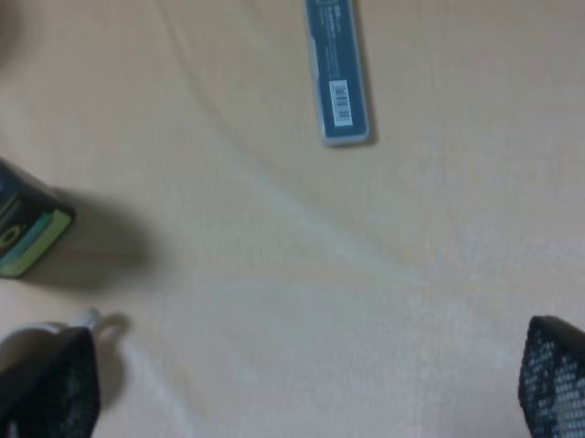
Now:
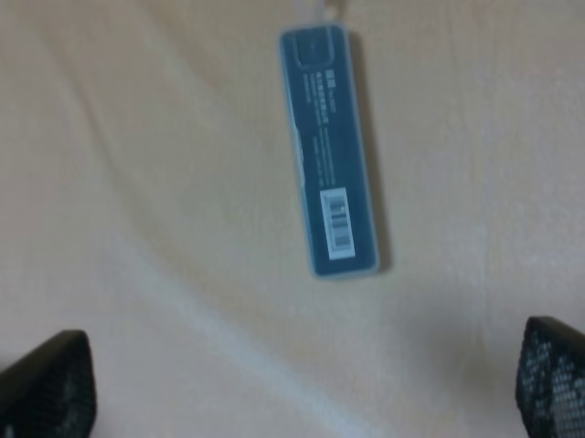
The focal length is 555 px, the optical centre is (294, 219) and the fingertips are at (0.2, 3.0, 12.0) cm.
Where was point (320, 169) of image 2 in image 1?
[329, 67]
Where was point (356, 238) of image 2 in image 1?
[353, 113]
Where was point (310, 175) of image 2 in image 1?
[322, 70]
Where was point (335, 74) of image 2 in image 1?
[340, 8]
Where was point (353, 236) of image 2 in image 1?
[351, 112]
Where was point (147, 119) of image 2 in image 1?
[212, 38]
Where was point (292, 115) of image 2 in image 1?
[310, 32]
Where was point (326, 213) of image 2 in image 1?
[333, 96]
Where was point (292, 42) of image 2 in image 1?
out of view
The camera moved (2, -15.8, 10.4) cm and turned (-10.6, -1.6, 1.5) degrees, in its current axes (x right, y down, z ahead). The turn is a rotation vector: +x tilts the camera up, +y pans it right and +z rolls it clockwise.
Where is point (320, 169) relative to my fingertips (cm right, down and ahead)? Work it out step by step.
Same point in image 1: (329, 67)
Lens distortion: small
Corrected for the turn = (329, 67) rotated by (10.6, 1.6, -1.5) degrees = (342, -52)
Shift in y = -52 − 169 = -221 px
Pixels from centre = -52 − 219 = -271 px
Depth = (focal length × move down − pixels from centre × move ahead) ÷ shift = (555 × (-15.8) − (-271) × 10.4) ÷ (-221) = (-8769 − (-2818.4)) ÷ (-221) = -5950.6 ÷ (-221) = 26.9 cm
Right of the camera = (x − centre x) × depth ÷ focal length = (320 − 294) × 26.9 ÷ 555 = 1.3 cm
Down from the camera = (y − centre y) × depth ÷ focal length = (169 − 219) × 26.9 ÷ 555 = -2.4 cm
From the fingertips = (right, down, depth) − fingertips = (1.3, -2.4, 26.9) − (0.2, 3.0, 12.0) = (1.1, -5.4, 14.9) cm
Between the fingers? no
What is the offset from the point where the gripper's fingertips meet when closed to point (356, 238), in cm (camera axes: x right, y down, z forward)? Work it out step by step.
Same point in image 1: (353, 113)
Lens distortion: small
Corrected for the turn = (353, 113) rotated by (10.6, 1.6, -1.5) degrees = (368, -1)
Shift in y = -1 − 238 = -239 px
Pixels from centre = -1 − 219 = -220 px
Depth = (focal length × move down − pixels from centre × move ahead) ÷ shift = (555 × (-15.8) − (-220) × 10.4) ÷ (-239) = (-8769 − (-2288)) ÷ (-239) = -6481 ÷ (-239) = 27.1 cm
Right of the camera = (x − centre x) × depth ÷ focal length = (356 − 294) × 27.1 ÷ 555 = 3.0 cm
Down from the camera = (y − centre y) × depth ÷ focal length = (238 − 219) × 27.1 ÷ 555 = 0.9 cm
From the fingertips = (right, down, depth) − fingertips = (3.0, 0.9, 27.1) − (0.2, 3.0, 12.0) = (2.8, -2.1, 15.1) cm
Between the fingers? no
